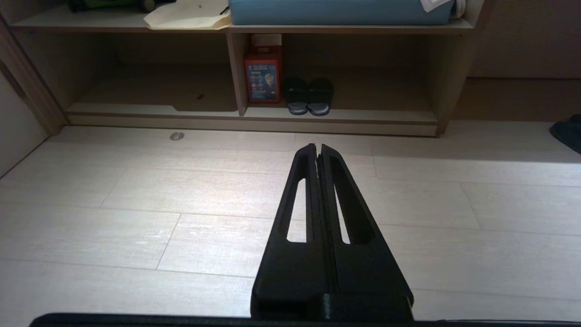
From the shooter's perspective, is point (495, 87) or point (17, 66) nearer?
point (17, 66)

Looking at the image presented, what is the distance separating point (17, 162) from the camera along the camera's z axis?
3.760 ft

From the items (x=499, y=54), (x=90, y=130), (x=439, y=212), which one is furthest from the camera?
(x=499, y=54)

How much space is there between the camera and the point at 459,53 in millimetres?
1011

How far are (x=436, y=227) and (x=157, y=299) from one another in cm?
81.1

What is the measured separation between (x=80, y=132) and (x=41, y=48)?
34.9cm

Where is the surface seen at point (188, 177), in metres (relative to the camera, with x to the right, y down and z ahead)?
(-0.374, 0.043, 1.071)

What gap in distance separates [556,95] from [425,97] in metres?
0.69

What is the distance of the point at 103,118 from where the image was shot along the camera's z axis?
1.28 metres

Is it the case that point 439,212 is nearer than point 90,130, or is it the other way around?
point 439,212

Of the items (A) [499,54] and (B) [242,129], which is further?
(A) [499,54]

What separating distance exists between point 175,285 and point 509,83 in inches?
69.34

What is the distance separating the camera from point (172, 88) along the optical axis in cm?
140.2

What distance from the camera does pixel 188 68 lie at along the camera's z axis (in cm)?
155.3

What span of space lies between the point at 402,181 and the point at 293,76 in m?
0.76

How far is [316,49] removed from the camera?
1504mm

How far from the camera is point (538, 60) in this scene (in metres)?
1.46

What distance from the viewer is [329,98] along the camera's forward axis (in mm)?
1257

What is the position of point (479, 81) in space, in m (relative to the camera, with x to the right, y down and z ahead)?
(0.975, -0.441, 1.528)

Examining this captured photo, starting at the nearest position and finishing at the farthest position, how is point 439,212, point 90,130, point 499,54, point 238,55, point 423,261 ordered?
point 423,261
point 439,212
point 238,55
point 90,130
point 499,54

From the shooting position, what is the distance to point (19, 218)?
0.95m

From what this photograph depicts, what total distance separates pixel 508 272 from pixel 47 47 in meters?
1.80

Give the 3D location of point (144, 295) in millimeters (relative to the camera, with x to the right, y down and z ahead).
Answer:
(-380, 337, 759)
